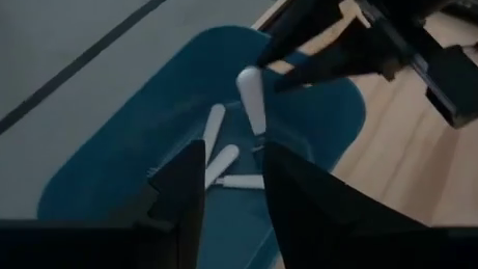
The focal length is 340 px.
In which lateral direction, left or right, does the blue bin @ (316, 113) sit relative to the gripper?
right

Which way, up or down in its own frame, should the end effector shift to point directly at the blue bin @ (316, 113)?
down

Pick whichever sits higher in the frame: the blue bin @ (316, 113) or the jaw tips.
the blue bin @ (316, 113)

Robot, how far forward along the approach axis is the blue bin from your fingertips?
25 centimetres

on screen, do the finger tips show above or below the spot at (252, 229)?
above

